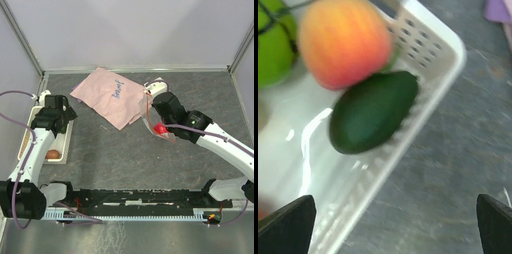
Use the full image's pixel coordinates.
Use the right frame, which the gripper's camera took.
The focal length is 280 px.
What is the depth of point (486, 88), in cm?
31.1
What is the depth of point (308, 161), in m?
0.285
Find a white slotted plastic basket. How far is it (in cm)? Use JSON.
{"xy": [441, 55], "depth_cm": 23.5}
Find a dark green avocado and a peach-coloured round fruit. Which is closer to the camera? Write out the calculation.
Dark green avocado: at (373, 112), depth ≈ 23.5 cm
Peach-coloured round fruit: at (344, 37), depth ≈ 20.3 cm
Compare the depths: 20.3 < 23.5
Closer to the camera: peach-coloured round fruit
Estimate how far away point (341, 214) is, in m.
0.273
